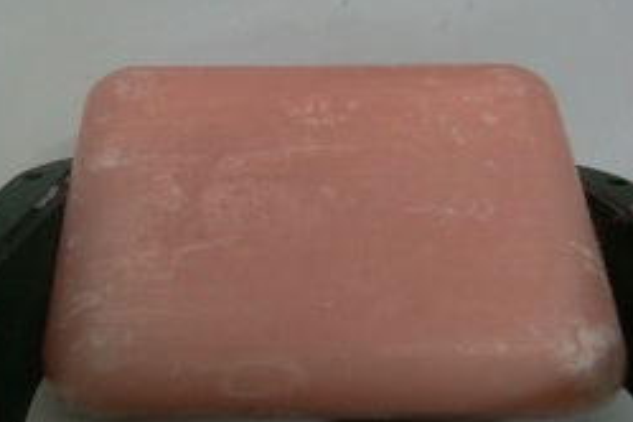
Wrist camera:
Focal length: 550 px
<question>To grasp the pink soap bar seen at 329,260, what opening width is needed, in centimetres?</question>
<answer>roughly 5 centimetres</answer>
